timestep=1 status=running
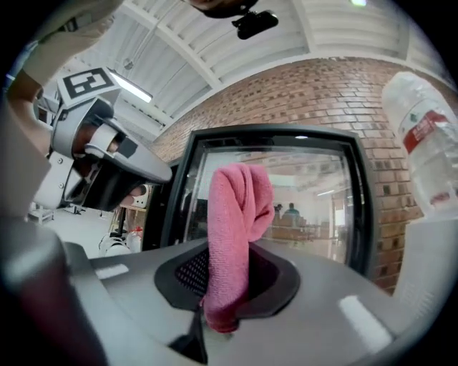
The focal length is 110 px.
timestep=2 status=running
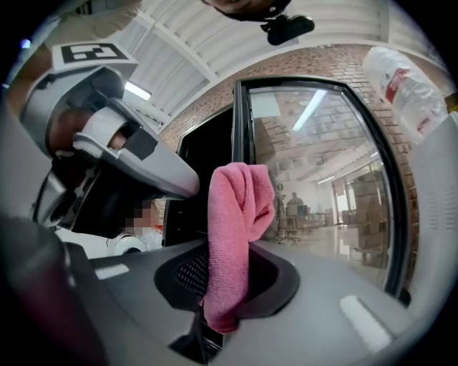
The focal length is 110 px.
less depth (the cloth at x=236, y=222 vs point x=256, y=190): the cloth at x=236, y=222
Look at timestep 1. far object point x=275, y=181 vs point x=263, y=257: point x=275, y=181
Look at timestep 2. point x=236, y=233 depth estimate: 7.4 centimeters
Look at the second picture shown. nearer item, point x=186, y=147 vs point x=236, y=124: point x=236, y=124
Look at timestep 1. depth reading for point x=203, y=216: 19.2 centimeters
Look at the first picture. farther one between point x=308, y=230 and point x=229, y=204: point x=308, y=230
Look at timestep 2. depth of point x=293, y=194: 16.4 centimeters
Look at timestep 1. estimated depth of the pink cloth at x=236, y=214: 8.4 centimeters
